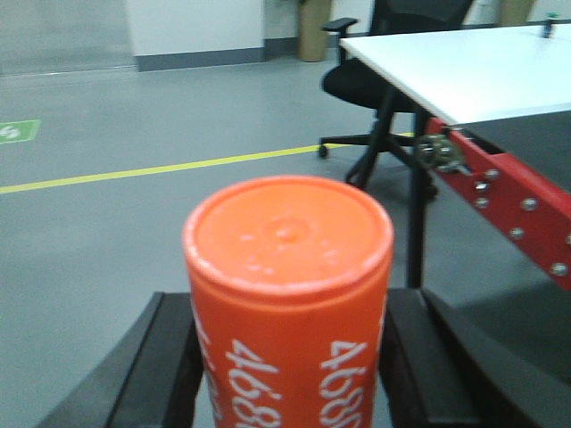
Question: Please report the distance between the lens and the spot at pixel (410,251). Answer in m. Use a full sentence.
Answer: In camera coordinates, the spot at pixel (410,251) has a depth of 1.341 m.

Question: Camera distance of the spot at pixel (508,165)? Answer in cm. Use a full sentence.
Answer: In camera coordinates, the spot at pixel (508,165) has a depth of 72.1 cm.

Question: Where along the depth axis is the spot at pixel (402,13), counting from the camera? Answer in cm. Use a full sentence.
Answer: The camera is separated from the spot at pixel (402,13) by 200.3 cm.

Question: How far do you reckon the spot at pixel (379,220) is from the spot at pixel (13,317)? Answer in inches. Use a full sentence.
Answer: Taking depth into account, the spot at pixel (379,220) and the spot at pixel (13,317) are 63.5 in apart.

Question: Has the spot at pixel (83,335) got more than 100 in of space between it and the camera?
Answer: no

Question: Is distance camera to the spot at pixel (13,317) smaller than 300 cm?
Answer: yes

